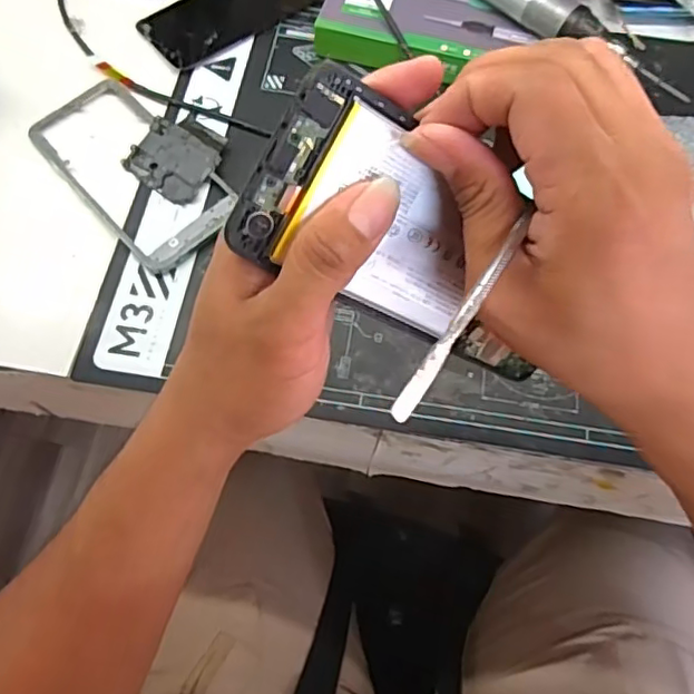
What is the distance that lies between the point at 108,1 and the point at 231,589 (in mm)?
480

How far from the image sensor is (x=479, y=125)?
21.5 centimetres

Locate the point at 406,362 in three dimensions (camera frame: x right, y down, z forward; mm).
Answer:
(36, 8, 396)

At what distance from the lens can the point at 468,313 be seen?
7.89 inches

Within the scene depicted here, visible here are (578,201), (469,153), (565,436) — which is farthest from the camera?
(565,436)

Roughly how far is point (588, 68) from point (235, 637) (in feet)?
1.56

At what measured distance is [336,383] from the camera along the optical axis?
15.37 inches

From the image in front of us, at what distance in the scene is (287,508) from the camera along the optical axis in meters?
0.62

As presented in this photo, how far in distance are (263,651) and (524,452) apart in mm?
273

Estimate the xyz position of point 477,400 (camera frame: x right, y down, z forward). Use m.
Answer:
(0.076, 0.030, 0.388)

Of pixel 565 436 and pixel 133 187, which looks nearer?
pixel 565 436

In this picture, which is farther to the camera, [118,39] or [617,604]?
[617,604]

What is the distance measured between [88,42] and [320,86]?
14.46 inches

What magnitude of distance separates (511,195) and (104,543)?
0.22m

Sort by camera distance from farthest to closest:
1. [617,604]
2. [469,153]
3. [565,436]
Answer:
[617,604], [565,436], [469,153]

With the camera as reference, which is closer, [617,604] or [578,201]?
[578,201]

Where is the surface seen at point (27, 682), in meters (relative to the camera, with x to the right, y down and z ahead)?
(-0.135, 0.140, 0.293)

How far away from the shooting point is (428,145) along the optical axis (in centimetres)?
22.0

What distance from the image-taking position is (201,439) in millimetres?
259

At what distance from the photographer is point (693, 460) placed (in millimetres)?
238

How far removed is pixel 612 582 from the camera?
0.59m

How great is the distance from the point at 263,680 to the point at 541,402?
30.1 centimetres

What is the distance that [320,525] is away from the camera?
634 millimetres
